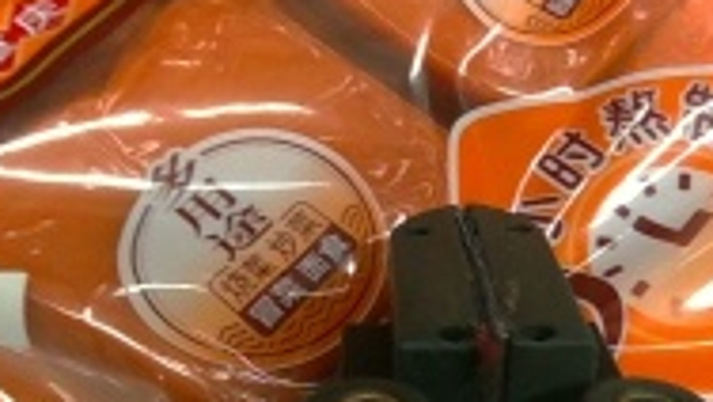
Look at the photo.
How far into the scene is pixel (582, 130), counting from the camera (centimetres)? Roughly is fine. Reply in plain English. The estimated depth of pixel (582, 130) from the camera is 12cm.
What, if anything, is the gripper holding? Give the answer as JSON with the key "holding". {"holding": null}
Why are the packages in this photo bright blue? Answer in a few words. They're orange, not blue.
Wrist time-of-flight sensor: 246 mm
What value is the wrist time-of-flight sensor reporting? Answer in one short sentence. The wrist time-of-flight sensor is reporting 246 mm.
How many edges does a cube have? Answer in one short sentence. A cube has 12 edges.
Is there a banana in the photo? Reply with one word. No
